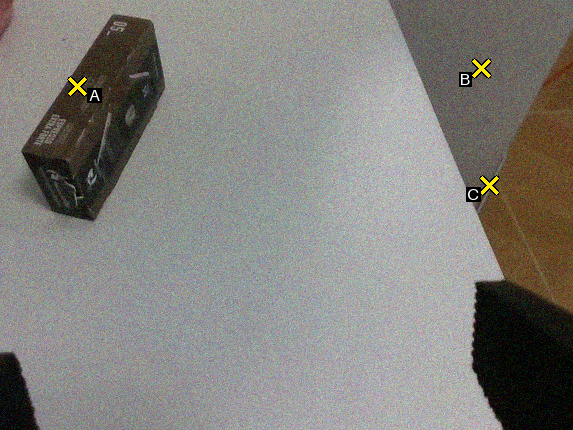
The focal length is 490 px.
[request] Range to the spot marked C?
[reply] around 144.1 centimeters
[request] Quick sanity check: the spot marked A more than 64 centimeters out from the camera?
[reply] no
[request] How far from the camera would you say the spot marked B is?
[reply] around 108.5 centimeters
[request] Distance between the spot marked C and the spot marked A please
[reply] around 127.4 centimeters
